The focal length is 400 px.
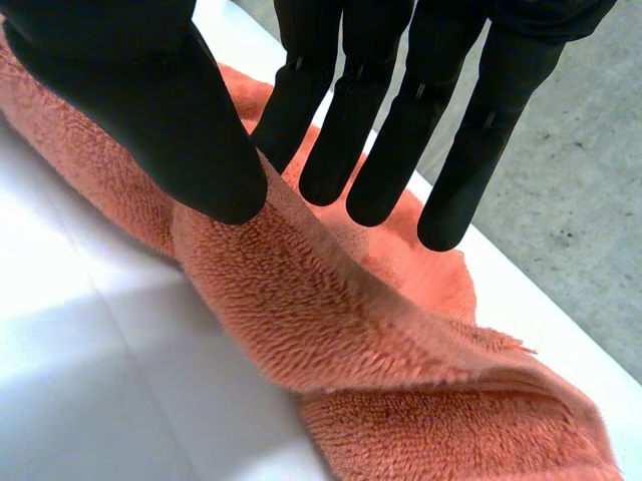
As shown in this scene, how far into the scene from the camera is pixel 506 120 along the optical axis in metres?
0.118

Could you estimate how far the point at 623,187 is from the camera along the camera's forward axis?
0.482m

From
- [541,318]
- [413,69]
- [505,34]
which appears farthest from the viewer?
[541,318]

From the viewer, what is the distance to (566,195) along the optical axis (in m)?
0.518

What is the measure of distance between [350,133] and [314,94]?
18mm

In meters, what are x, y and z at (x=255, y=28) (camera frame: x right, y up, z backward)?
(-0.120, 0.403, -0.757)

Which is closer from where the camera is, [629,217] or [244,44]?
[629,217]

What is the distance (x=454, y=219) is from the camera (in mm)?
124

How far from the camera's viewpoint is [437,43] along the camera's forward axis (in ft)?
0.380

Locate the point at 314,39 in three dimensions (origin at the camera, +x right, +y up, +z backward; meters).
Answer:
(-0.001, 0.063, -0.125)

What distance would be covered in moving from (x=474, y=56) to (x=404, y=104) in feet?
1.723

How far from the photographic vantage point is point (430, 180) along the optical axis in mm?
624

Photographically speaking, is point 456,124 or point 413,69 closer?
point 413,69

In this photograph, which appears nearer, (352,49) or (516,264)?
(352,49)

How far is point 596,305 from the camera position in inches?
20.07

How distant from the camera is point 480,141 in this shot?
120 millimetres

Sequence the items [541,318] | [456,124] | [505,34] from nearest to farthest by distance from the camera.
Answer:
[505,34] → [541,318] → [456,124]

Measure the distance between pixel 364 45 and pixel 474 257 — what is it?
1.374 ft

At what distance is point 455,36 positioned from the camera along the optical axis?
0.113 m

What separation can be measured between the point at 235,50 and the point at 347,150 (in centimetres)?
56.1

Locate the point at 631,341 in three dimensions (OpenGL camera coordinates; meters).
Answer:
(0.394, -0.131, -0.492)

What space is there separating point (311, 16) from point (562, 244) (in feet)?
1.739

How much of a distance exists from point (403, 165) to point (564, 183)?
0.487m
